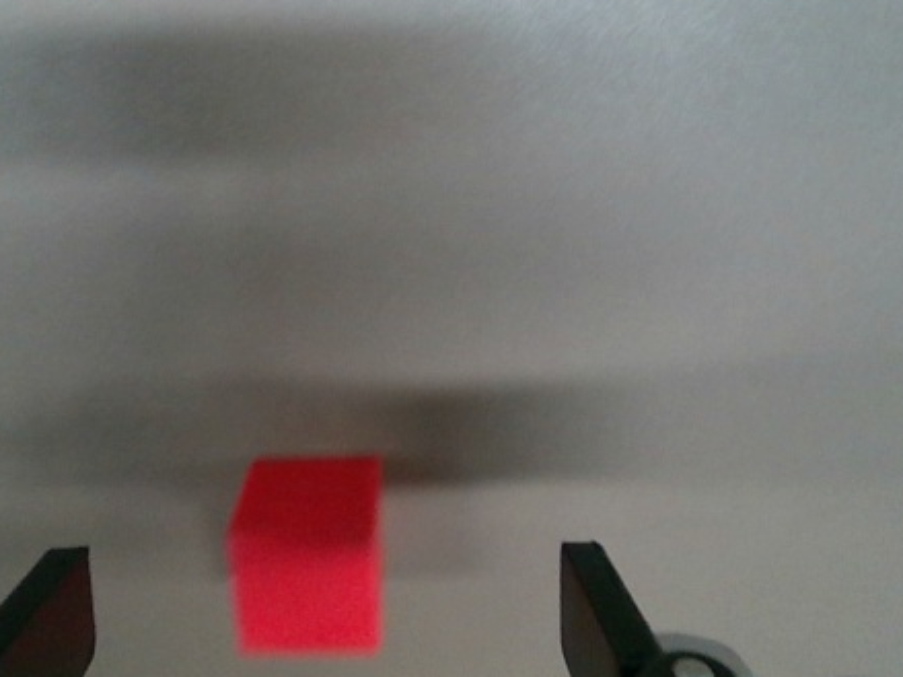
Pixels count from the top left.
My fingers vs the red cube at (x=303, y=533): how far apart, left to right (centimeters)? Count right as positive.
-0.7
